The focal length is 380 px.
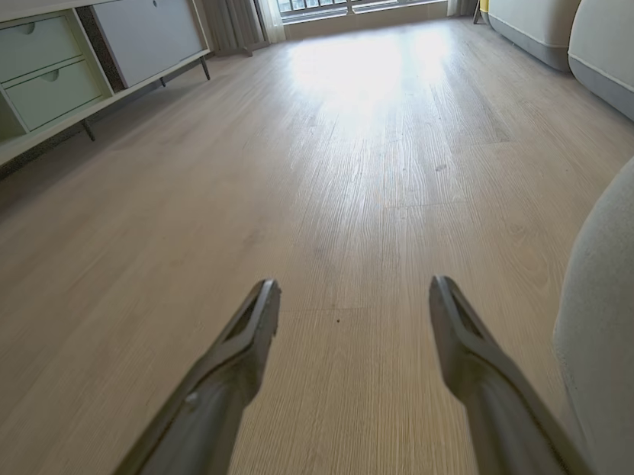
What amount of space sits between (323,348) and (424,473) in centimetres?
21.3

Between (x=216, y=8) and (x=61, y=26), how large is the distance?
1775mm

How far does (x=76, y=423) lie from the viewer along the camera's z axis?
551mm

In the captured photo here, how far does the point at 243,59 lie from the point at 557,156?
248.8 cm

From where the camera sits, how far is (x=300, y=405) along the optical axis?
49.4 cm

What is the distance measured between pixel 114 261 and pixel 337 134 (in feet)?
2.447

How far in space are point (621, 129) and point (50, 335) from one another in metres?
1.340

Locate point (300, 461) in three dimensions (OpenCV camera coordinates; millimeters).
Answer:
(-18, 255, 437)

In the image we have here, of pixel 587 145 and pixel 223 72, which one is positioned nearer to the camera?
pixel 587 145

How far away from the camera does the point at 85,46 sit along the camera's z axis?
146.2 centimetres

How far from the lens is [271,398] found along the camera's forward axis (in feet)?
1.675

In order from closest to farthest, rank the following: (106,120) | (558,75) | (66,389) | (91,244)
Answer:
1. (66,389)
2. (91,244)
3. (558,75)
4. (106,120)

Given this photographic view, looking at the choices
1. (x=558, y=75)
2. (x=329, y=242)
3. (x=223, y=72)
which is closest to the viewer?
(x=329, y=242)

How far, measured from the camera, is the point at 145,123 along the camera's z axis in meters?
1.824

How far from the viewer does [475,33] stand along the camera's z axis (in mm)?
2149

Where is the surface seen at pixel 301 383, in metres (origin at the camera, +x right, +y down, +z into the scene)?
(-0.020, 0.198, 0.519)

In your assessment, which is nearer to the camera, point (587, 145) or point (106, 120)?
point (587, 145)

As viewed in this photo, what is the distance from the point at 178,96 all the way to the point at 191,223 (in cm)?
149.0

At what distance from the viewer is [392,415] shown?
17.90 inches

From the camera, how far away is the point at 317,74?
2.009 m

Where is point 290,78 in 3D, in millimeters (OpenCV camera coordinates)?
(-142, -860, 2027)

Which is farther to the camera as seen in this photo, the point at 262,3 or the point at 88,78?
the point at 262,3

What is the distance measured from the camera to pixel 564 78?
4.117ft
